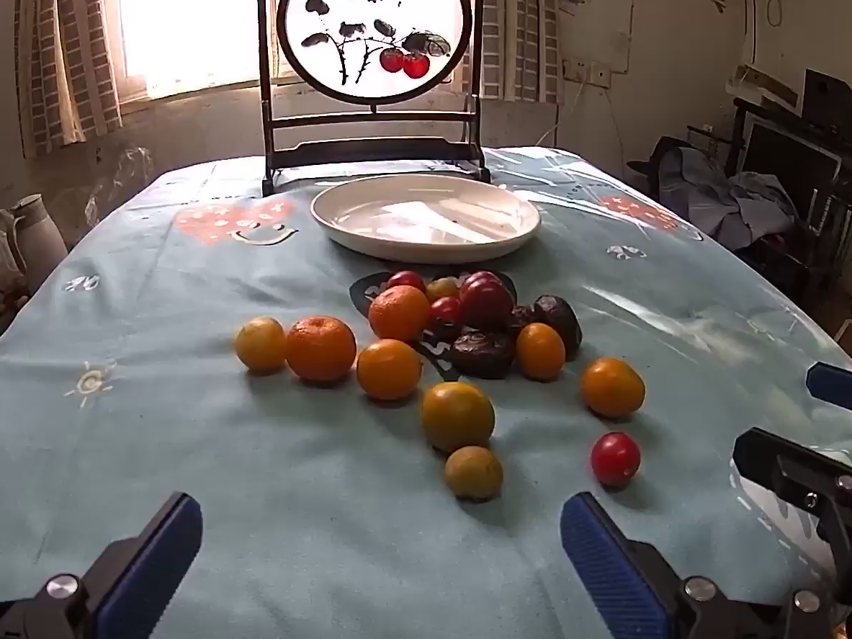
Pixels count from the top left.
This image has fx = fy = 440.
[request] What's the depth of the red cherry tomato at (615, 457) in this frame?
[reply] about 0.206 metres
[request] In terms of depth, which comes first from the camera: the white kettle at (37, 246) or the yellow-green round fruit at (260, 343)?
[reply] the yellow-green round fruit
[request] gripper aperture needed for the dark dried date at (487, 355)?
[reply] about 0.042 metres
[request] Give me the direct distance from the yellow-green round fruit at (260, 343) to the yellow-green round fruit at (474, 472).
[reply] about 0.159 metres
